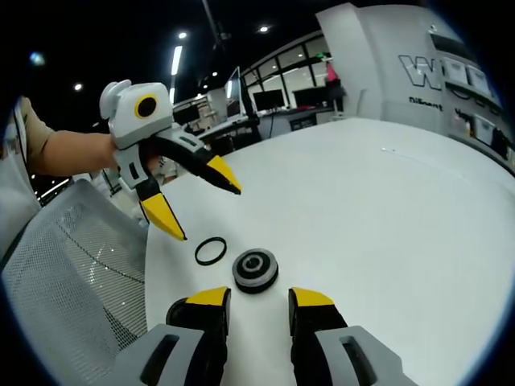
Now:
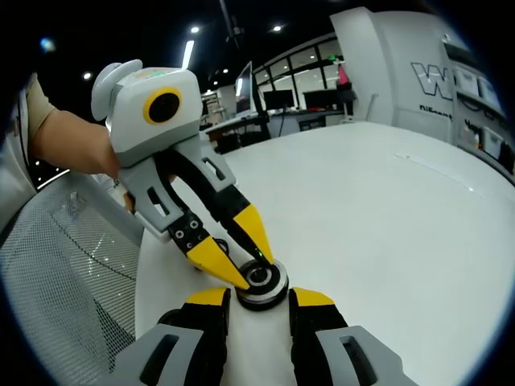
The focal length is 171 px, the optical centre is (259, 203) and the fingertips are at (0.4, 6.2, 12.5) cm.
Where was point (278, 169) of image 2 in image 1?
[270, 169]
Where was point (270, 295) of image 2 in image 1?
[263, 278]
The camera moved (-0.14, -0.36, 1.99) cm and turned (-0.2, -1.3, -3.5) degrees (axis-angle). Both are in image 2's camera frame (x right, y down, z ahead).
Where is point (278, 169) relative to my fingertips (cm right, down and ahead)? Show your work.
Match in image 1: (270, 169)
Lens distortion: small
Without the rotation = (270, 169) rotated by (0.2, 1.3, 3.5) degrees = (276, 169)
Parallax in x = 276 - 278 = -2 px, too small to triangulate
Depth by eye ≈ 34.2 cm
Right of the camera ≈ 3.9 cm
Down from the camera ≈ -7.1 cm
From the fingertips = (right, down, depth) - fingertips = (3.9, -7.1, 34.2) - (0.4, 6.2, 12.5) = (3.5, -13.3, 21.7) cm
Between the fingers? no
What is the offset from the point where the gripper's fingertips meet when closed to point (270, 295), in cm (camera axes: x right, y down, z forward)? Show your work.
Match in image 1: (263, 278)
Lens distortion: too large to triangulate
Depth by eye ≈ 10.6 cm
Right of the camera ≈ 0.7 cm
Down from the camera ≈ 6.3 cm
From the fingertips = (right, down, depth) - fingertips = (0.7, 6.3, 10.6) - (0.4, 6.2, 12.5) = (0.3, 0.1, -1.9) cm
Between the fingers? yes
